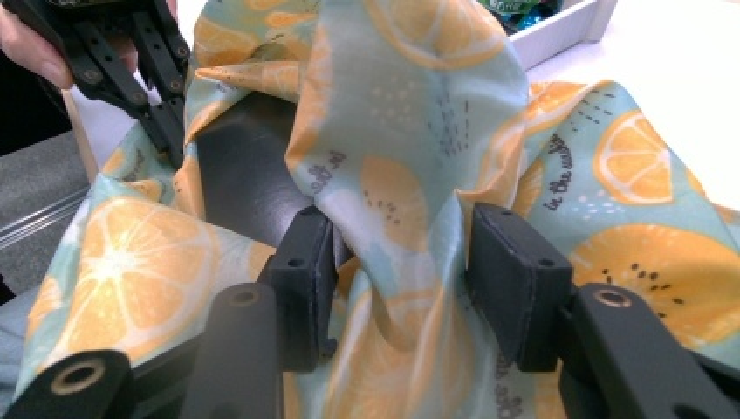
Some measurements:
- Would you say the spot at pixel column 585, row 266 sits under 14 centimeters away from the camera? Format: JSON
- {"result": true}
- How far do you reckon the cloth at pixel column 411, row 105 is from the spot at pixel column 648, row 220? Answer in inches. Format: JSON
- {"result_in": 2.8}
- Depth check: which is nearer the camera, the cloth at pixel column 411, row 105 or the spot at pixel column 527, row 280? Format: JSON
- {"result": "spot at pixel column 527, row 280"}
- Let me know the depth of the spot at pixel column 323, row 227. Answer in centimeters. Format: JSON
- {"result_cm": 9.1}
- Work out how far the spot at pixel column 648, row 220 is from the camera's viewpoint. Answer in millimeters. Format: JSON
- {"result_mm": 102}
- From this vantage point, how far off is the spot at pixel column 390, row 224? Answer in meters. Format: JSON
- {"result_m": 0.095}
